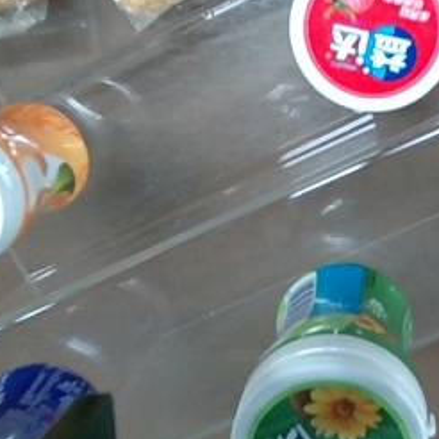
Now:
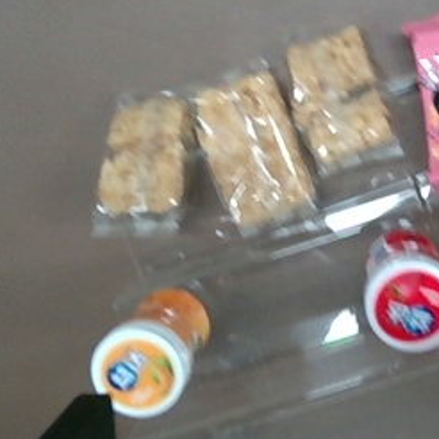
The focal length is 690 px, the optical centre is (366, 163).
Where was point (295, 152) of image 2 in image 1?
out of view
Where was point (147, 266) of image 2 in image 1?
hidden
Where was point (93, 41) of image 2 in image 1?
out of view
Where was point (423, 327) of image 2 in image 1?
[397, 66]
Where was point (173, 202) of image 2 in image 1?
out of view
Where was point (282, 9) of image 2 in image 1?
out of view
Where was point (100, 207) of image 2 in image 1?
out of view
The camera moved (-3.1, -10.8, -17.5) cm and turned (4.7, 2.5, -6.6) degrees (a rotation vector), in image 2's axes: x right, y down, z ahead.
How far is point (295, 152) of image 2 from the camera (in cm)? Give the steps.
Same point in image 1: out of view, so can't triangulate
Estimated depth ≈ 50.9 cm
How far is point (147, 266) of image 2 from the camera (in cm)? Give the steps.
Same point in image 1: hidden, so can't triangulate
Estimated depth ≈ 56.8 cm
